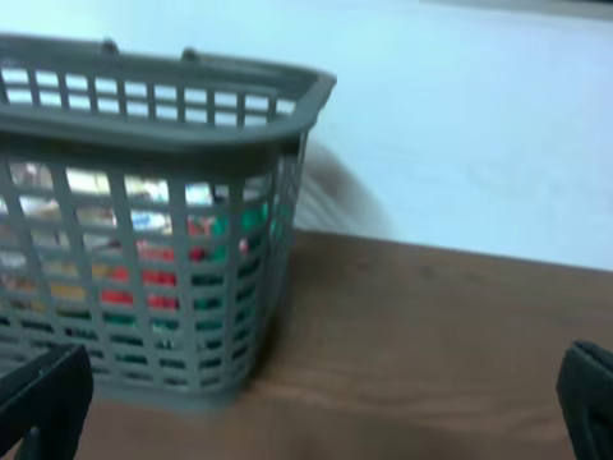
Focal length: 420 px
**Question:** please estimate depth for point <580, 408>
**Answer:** About 84 mm.

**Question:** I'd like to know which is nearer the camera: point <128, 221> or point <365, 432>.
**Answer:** Point <128, 221>.

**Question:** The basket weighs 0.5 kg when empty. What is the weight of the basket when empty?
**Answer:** 0.5 kg.

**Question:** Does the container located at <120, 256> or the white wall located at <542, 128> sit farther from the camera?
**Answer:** The white wall.

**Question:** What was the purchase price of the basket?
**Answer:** The photo cannot reveal that.

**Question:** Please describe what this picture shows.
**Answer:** A grey plastic basket with colourful contents stands on a brown wooden surface before a white wall, with dark gripper fingers visible at the lower edges.

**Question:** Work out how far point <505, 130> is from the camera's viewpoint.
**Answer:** About 584 mm.

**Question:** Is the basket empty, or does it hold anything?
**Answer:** The basket is holding several colourful items.

